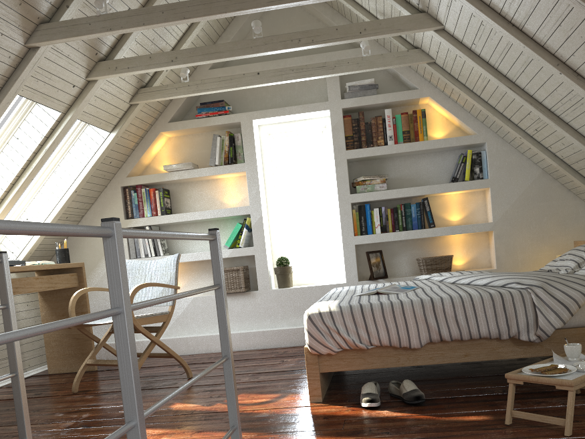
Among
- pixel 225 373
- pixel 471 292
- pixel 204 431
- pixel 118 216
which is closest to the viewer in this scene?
pixel 225 373

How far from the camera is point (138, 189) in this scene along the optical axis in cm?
484

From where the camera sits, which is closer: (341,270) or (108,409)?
(108,409)

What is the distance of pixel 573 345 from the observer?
2289mm

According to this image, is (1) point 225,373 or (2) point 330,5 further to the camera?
(2) point 330,5

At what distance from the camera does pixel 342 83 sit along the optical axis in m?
4.79

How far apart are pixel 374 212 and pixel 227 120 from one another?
4.41 ft

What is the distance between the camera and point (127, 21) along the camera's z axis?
3.02 metres

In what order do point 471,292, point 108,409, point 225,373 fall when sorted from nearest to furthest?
point 225,373
point 471,292
point 108,409

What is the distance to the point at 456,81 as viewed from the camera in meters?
3.98

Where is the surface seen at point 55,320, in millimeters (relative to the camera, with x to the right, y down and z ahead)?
(-1762, 748, 4364)

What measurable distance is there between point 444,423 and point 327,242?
281 cm

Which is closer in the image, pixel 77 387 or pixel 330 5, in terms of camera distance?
pixel 77 387

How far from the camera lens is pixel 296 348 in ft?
14.4

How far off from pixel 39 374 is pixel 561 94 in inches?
156

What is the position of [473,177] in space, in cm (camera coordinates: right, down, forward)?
(137, -31, 450)

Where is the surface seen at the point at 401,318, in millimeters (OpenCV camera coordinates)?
(492, 446, 2608)

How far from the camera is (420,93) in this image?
4494mm

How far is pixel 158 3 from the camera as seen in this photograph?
12.2 feet

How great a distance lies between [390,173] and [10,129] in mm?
2683

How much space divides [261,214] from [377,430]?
8.74 feet

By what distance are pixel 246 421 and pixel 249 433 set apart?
184 millimetres

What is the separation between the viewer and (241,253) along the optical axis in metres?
4.66
